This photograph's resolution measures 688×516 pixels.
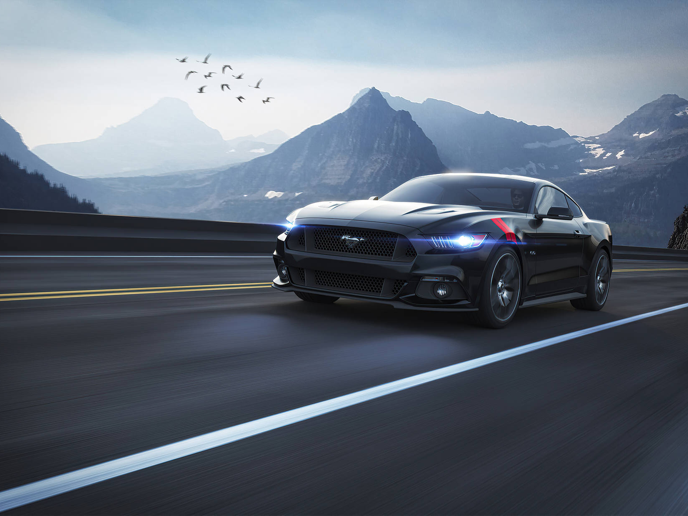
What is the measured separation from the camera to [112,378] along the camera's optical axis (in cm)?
378

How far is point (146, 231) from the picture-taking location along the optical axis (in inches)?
562

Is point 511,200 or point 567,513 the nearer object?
point 567,513

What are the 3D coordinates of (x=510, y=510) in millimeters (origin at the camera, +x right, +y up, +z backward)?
(605, -917, -2405)

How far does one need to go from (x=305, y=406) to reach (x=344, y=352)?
1384 mm

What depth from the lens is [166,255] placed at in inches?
511

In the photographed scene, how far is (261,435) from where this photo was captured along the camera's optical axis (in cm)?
297

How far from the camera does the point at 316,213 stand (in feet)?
20.9

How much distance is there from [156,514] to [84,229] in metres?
11.9

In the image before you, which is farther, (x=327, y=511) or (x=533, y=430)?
(x=533, y=430)

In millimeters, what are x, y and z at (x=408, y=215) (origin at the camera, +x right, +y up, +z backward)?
(592, 388, -6058)

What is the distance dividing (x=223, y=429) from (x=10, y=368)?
1618mm

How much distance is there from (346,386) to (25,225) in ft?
33.9

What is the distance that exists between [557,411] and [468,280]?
2090mm

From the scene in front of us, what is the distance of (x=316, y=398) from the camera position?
3.63 metres

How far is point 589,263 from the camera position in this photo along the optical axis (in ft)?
26.4

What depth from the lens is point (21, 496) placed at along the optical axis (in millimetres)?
2217

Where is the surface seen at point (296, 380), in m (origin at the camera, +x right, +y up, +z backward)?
(-0.28, -0.74, -3.98)

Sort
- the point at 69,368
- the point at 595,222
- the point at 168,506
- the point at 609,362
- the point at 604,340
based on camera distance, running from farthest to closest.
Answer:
the point at 595,222 > the point at 604,340 > the point at 609,362 > the point at 69,368 > the point at 168,506

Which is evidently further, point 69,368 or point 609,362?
point 609,362

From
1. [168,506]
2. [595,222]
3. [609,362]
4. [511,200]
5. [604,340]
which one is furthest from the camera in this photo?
[595,222]

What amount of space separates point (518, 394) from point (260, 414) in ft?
5.48

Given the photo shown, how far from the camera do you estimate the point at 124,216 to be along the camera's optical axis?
1391 cm
